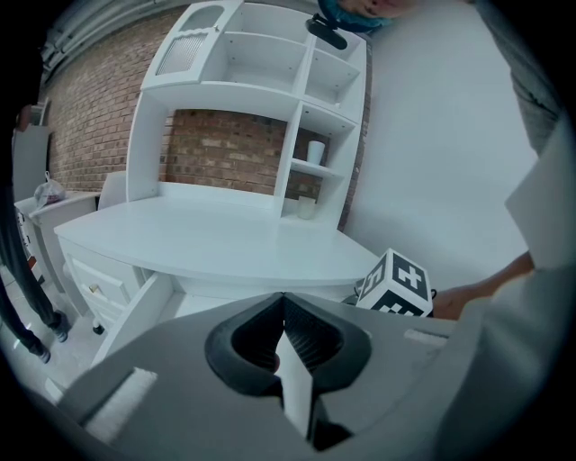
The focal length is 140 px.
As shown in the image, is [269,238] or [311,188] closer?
[269,238]

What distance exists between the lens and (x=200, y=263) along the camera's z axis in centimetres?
21.1

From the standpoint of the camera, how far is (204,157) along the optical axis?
0.68 m

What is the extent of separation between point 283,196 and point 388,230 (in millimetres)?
649

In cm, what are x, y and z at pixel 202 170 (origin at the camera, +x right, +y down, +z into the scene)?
(-50.9, -35.8, 70.1)

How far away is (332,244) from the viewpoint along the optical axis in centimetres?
42.9

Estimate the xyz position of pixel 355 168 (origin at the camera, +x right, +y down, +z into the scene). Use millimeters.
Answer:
(517, -458, 900)

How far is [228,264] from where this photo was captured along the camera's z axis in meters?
0.23

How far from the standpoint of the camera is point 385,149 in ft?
2.26

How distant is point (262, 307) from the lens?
0.268 feet

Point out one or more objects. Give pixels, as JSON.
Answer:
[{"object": "drawer", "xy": [136, 311]}]

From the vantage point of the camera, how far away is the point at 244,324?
0.06m

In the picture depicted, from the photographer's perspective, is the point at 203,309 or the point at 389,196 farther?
the point at 389,196

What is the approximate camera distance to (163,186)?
1.979ft

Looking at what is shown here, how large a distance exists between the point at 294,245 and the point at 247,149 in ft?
2.22

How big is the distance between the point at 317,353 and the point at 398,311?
10.1cm

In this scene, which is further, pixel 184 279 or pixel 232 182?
pixel 232 182

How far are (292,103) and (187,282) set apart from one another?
73.6 cm
